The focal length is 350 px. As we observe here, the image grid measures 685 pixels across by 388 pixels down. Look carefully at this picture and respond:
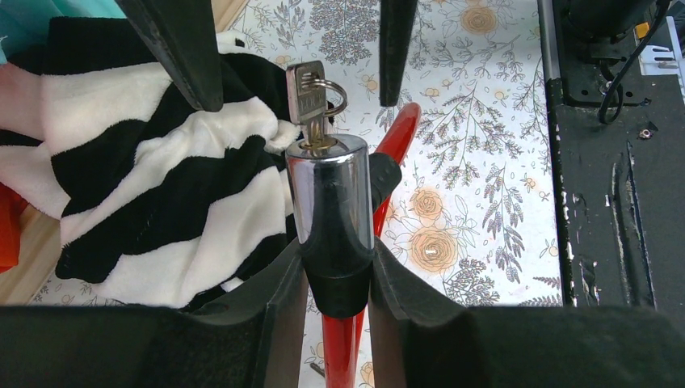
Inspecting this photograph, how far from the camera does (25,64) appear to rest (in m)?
0.247

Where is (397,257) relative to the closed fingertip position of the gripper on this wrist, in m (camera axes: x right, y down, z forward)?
(0.050, 0.034, 0.160)

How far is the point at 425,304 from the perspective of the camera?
0.252ft

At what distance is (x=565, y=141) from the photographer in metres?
0.328

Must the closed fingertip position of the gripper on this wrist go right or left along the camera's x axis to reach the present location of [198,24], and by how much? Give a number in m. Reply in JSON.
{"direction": "left", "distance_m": 0.040}

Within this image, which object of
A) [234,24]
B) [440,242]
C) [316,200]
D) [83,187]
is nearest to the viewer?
[316,200]

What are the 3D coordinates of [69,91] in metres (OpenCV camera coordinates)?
(-0.194, -0.075, 0.243)

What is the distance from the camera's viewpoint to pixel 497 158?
33.0 cm

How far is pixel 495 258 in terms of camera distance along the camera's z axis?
0.303m

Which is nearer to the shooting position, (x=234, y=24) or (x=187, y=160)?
(x=187, y=160)

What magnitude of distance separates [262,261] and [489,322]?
246 mm

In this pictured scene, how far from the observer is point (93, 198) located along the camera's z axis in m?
0.236

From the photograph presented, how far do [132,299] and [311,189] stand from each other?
0.235 m

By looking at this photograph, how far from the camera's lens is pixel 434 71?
36.4 cm

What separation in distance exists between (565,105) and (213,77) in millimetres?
351

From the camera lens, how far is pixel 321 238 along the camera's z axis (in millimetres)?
105

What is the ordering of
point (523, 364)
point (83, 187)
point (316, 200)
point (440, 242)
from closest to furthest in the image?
point (523, 364) → point (316, 200) → point (83, 187) → point (440, 242)

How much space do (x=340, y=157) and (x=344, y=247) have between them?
0.094 feet

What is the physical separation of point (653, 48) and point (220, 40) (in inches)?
17.07

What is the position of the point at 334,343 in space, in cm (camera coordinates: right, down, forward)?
(-0.4, 5.5, 13.1)

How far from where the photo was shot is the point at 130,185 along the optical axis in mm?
239

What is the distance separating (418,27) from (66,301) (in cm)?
44.9

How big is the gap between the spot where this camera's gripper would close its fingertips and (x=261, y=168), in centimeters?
14.2

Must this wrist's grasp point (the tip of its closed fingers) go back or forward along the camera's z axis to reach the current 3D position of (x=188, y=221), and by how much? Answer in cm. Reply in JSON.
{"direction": "forward", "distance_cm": 10.1}

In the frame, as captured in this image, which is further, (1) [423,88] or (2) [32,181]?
(1) [423,88]

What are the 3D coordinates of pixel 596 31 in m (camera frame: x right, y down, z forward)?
(0.250, -0.164, 0.341)

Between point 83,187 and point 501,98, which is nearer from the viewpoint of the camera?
point 83,187
